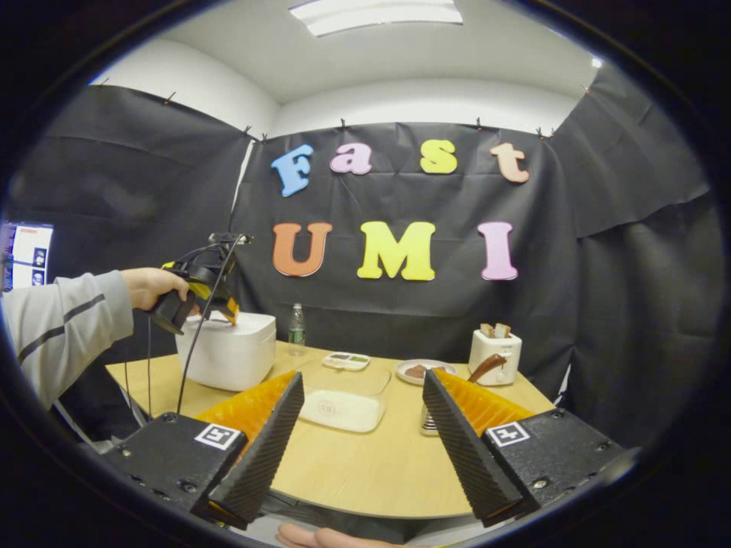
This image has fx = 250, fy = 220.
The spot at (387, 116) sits 60.7 in from the camera.
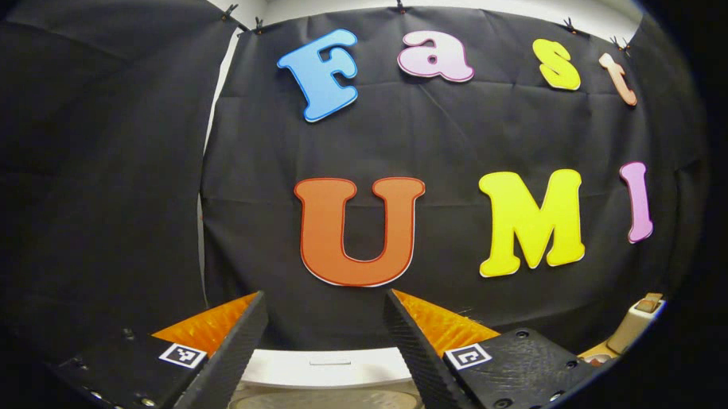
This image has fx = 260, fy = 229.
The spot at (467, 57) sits 22.1 in from the camera.
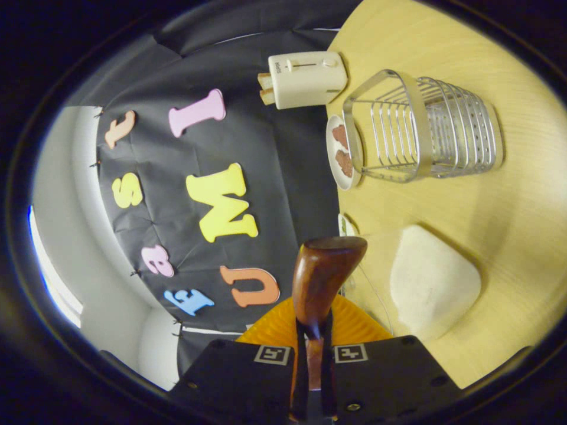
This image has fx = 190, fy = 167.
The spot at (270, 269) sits 34.8 in from the camera.
